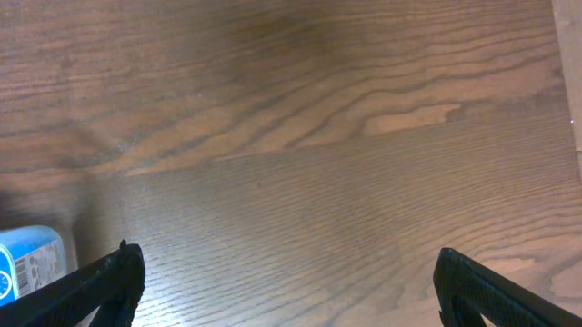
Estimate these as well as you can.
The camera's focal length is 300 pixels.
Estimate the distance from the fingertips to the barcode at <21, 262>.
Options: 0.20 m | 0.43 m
0.20 m
